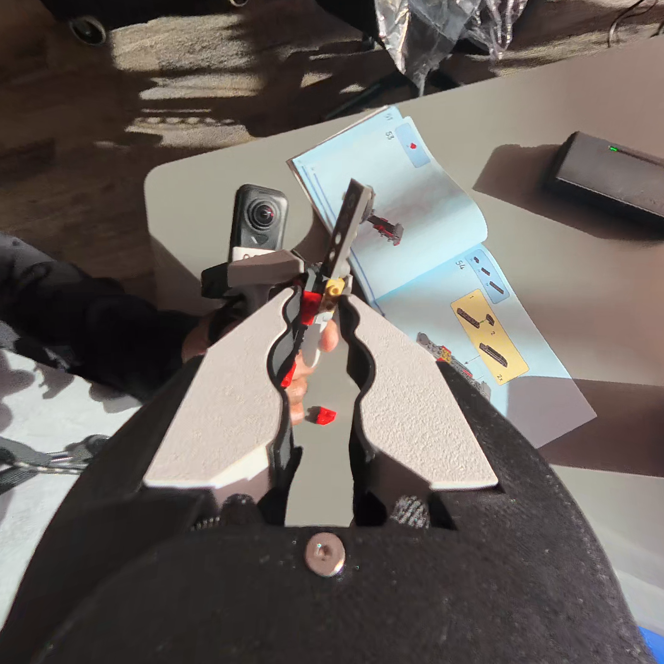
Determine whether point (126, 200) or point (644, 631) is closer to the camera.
point (644, 631)
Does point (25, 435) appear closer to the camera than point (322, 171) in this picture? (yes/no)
yes
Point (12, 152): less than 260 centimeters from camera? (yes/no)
yes
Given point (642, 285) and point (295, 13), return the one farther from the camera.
point (295, 13)
